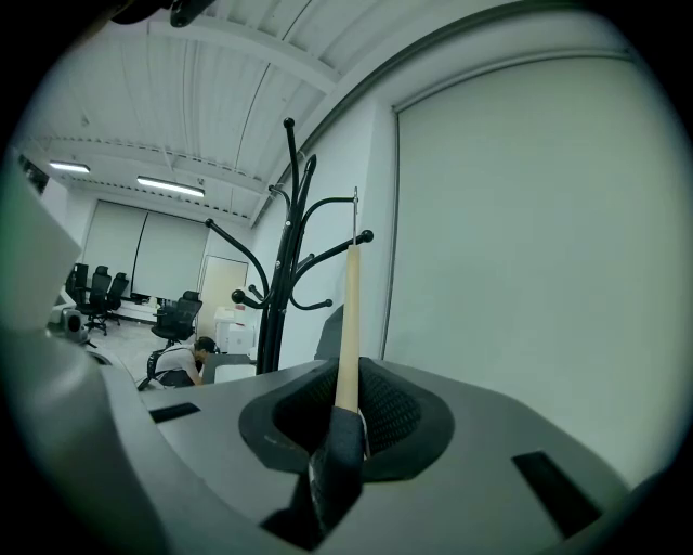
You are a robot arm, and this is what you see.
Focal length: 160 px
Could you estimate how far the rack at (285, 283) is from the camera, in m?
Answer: 0.344
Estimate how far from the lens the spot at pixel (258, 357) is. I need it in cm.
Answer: 33.2
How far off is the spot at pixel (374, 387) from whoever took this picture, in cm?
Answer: 8.2
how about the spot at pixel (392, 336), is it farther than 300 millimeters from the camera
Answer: yes
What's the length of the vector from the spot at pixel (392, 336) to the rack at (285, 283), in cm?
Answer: 45.5
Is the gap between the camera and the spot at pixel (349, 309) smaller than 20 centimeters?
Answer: yes
